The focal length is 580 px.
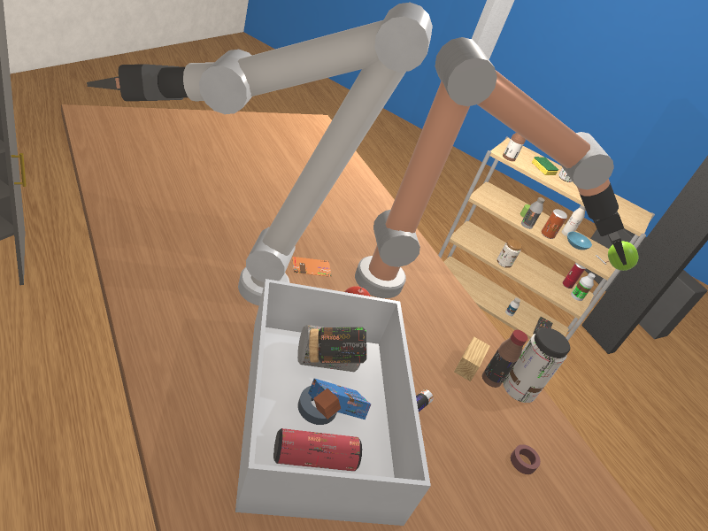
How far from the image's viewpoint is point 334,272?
1.327 meters

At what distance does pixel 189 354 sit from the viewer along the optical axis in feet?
3.419

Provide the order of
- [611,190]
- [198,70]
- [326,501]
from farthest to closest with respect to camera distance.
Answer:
[611,190]
[198,70]
[326,501]

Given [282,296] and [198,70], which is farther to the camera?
[282,296]

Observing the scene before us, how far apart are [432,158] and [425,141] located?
1.42 inches

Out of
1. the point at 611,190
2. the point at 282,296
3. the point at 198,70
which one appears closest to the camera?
the point at 198,70

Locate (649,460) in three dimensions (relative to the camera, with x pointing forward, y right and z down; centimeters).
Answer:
(245.3, 123.8, 81.9)

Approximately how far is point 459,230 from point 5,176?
2.011 meters

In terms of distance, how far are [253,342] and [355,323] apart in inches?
7.92

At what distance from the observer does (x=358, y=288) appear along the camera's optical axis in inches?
47.80

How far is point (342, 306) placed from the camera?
1.113m

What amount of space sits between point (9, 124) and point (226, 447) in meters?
1.536

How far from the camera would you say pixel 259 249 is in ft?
3.633

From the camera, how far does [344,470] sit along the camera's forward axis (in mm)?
933

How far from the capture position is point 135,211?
4.258ft

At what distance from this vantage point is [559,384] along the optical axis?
2.658 metres

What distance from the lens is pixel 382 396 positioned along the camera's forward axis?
108.6 cm

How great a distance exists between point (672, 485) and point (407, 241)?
191.9cm

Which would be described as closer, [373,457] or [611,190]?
[373,457]

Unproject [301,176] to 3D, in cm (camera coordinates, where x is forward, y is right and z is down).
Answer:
(102.6, -9.2, -15.6)

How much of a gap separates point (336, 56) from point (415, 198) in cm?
37.2

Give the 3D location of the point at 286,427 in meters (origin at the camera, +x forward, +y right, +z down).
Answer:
(0.978, -0.113, 0.272)

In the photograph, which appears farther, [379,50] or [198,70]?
[198,70]
